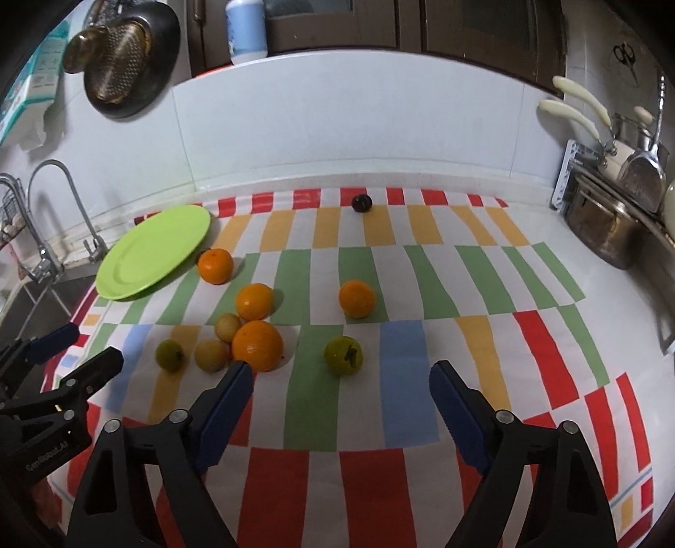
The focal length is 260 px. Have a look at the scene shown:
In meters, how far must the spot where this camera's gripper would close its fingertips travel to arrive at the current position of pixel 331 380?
0.067

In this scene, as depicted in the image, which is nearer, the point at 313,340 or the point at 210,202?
the point at 313,340

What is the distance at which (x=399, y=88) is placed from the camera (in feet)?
0.968

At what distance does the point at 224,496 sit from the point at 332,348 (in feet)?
0.449

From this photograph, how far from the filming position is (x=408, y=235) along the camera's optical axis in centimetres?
32.3

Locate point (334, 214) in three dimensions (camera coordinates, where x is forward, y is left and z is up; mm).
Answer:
(367, 10, 110)

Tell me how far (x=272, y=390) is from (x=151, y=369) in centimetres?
12.8

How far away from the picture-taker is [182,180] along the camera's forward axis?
0.374 m

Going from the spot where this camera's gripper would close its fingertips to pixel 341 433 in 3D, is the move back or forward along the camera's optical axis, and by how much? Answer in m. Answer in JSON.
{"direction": "forward", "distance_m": 0.029}

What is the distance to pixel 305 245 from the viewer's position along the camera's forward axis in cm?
31.5

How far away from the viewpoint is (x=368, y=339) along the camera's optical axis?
0.213m

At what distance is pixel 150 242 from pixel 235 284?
0.740 feet

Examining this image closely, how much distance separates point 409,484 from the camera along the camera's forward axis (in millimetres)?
128

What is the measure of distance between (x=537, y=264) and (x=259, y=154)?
442 millimetres

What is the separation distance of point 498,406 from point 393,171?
36.1cm

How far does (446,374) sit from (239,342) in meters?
0.147

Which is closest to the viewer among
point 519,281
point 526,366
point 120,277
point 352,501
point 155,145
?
point 352,501

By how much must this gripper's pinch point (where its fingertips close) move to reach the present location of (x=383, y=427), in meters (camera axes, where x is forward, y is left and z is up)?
(0.030, -0.028, -0.058)

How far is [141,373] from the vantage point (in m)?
0.186

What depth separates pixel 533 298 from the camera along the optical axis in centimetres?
23.5

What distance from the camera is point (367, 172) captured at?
0.383m

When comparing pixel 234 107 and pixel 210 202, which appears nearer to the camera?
pixel 234 107

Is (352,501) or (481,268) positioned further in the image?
(481,268)

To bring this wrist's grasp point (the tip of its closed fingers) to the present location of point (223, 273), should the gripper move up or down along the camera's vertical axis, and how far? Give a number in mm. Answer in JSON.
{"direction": "up", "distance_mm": 55}

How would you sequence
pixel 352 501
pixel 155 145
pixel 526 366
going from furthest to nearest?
1. pixel 155 145
2. pixel 526 366
3. pixel 352 501

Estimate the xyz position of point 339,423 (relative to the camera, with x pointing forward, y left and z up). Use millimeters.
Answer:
(164, 1, -92)

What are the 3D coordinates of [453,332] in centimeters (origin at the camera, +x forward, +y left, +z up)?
(21.3, -9.9, -3.7)
